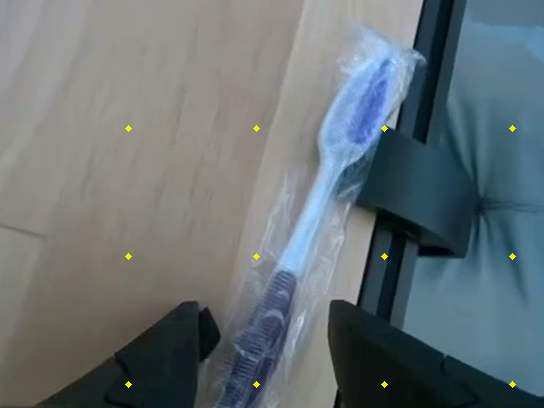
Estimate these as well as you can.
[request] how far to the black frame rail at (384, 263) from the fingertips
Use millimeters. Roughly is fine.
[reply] 46mm
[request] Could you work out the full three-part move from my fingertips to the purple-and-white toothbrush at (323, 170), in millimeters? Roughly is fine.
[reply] Right by 18mm, then up by 33mm, then forward by 21mm
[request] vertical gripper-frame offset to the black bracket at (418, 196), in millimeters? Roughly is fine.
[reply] Up by 25mm
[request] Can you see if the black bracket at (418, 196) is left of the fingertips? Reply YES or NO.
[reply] NO
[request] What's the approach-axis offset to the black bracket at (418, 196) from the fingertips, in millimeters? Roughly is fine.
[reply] 25mm
